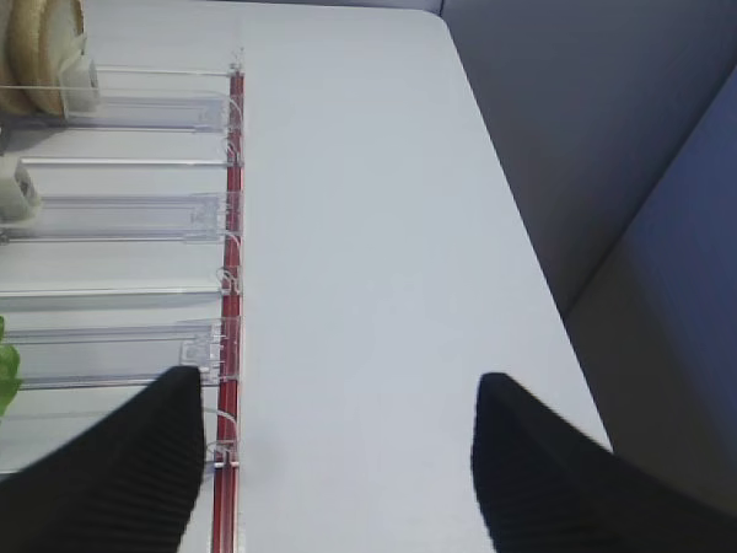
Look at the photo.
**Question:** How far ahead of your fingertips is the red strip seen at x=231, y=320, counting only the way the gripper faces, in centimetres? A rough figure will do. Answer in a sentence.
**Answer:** To be level with the red strip seen at x=231, y=320, the gripper must still advance 21 centimetres.

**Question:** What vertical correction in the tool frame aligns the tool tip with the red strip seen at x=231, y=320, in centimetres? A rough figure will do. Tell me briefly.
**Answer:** Go 8 centimetres down.

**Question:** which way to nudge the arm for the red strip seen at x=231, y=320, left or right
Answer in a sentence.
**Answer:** The side of the gripper that the red strip seen at x=231, y=320 is on is the left.

